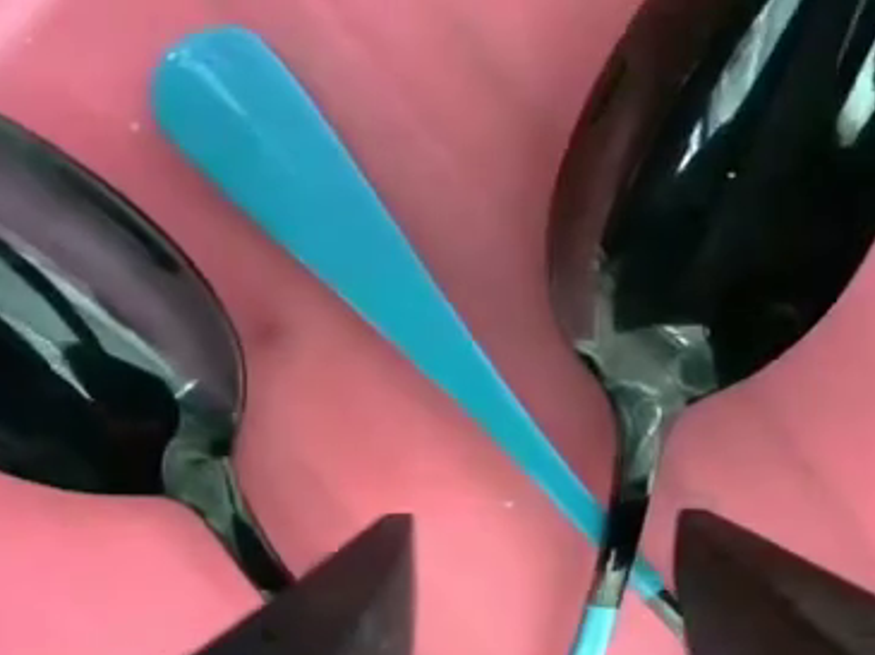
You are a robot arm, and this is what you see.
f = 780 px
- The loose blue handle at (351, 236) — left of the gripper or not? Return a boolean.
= True
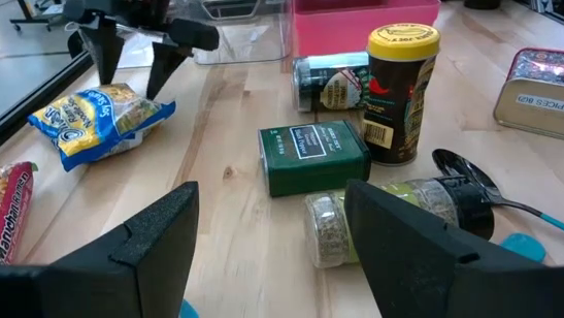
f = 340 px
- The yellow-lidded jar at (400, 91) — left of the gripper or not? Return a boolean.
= False
